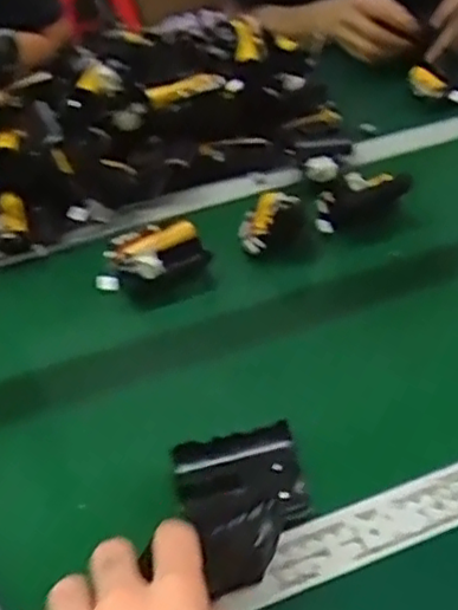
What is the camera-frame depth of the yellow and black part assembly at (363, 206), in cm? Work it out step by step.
Edge pixels: (316, 211), (412, 177)
Physical size across the line of sight ≈ 9.7 cm
Apparent size = √((412 − 316)² + (211 − 177)²) = 102 px
Focal length ≈ 750 px
Distance = focal length × physical size ÷ apparent size = 750 × 9.7 ÷ 102 = 71.3 cm
